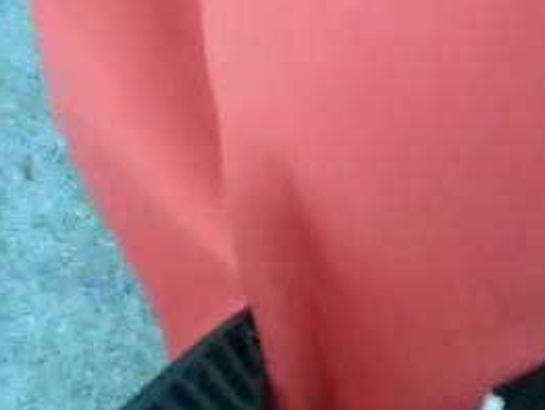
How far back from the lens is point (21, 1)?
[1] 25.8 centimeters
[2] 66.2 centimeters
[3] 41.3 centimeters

1

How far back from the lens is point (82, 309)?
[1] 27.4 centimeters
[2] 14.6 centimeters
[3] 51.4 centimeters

1

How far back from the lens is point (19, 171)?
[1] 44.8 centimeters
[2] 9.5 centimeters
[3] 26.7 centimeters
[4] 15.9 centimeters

3

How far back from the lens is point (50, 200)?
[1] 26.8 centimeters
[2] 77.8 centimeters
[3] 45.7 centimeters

1

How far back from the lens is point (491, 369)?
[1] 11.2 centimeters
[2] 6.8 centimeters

1

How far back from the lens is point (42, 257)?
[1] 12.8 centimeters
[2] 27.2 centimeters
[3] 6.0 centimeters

2

